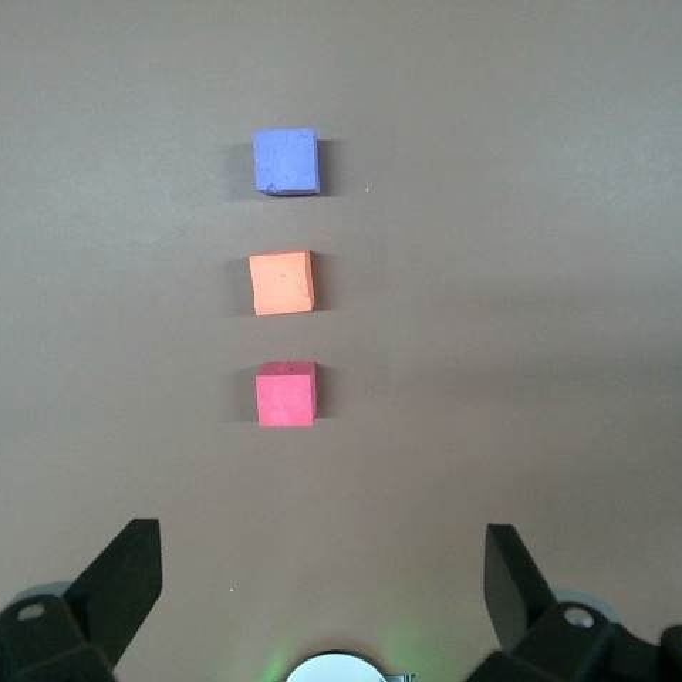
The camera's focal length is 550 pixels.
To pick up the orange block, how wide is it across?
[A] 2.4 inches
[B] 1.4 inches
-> A
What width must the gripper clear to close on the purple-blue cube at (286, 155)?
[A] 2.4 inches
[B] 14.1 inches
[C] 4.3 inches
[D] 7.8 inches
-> A
